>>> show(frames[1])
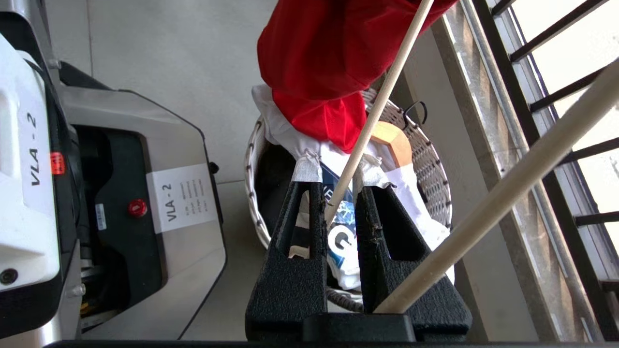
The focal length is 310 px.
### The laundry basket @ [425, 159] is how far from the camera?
The depth of the laundry basket @ [425, 159] is 58.9 cm.

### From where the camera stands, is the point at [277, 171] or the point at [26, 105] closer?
Out of the point at [277, 171] and the point at [26, 105], closest to the camera is the point at [26, 105].

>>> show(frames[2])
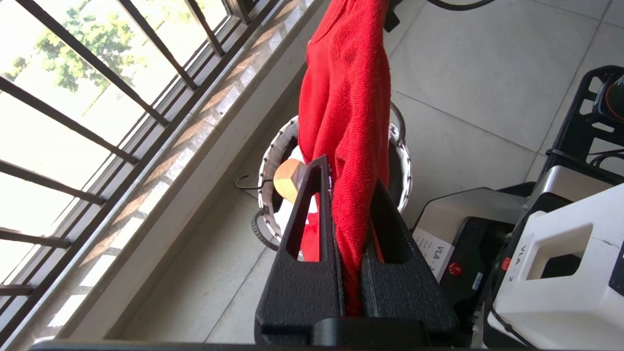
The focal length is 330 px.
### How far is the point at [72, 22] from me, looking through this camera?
From the lens, the point at [72, 22] is about 63.3 cm away.

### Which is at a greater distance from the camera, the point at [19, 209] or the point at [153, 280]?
Checking the point at [19, 209] against the point at [153, 280], the farther from the camera turns out to be the point at [153, 280].

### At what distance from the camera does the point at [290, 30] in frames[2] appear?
The point at [290, 30] in frames[2] sits 104.3 cm from the camera.

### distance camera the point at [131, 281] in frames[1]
The estimated depth of the point at [131, 281] in frames[1] from the camera is 45.3 cm.

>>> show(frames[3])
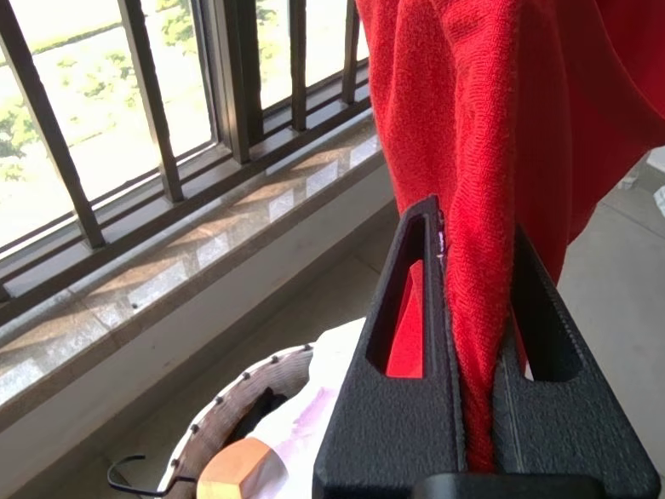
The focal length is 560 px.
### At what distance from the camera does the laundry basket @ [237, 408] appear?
Seen from the camera, the laundry basket @ [237, 408] lies at a depth of 70.4 cm.

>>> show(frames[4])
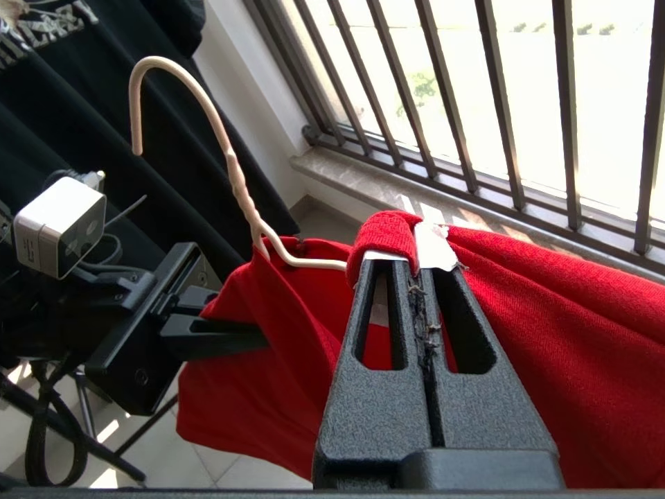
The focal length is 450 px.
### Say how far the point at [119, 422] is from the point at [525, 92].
The point at [119, 422] and the point at [525, 92] are 154.9 cm apart.

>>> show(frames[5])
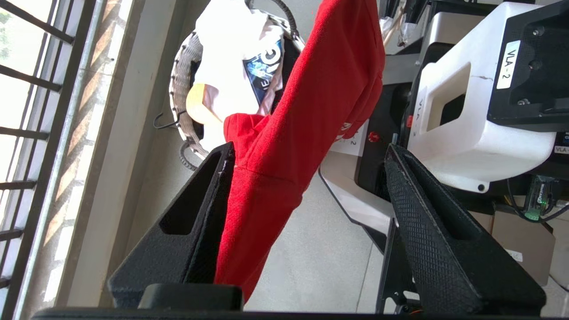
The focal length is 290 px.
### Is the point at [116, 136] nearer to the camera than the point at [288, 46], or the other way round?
Weighing the point at [288, 46] against the point at [116, 136] for camera distance, the nearer is the point at [288, 46].

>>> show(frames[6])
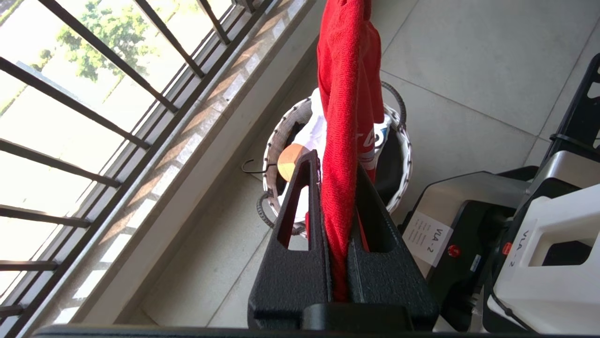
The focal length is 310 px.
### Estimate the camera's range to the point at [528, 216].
In this image, the depth of the point at [528, 216] is roughly 48.4 cm.

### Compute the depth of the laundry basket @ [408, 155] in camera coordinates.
The laundry basket @ [408, 155] has a depth from the camera of 71.5 cm.

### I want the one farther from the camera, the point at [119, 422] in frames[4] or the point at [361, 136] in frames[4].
Between the point at [119, 422] in frames[4] and the point at [361, 136] in frames[4], the object deeper in the scene is the point at [119, 422] in frames[4].

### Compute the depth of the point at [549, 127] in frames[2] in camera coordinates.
The point at [549, 127] in frames[2] lies at roughly 107.7 cm from the camera.

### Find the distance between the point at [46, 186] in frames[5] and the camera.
The depth of the point at [46, 186] in frames[5] is 77.2 cm.

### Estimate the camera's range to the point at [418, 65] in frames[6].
The camera is separated from the point at [418, 65] in frames[6] by 117.0 cm.

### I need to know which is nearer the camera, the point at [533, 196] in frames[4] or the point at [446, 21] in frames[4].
Depth-wise, of the point at [533, 196] in frames[4] and the point at [446, 21] in frames[4], the nearer is the point at [446, 21] in frames[4].

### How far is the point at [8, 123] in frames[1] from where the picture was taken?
The z-distance from the camera to the point at [8, 123] in frames[1] is 22.1 cm.

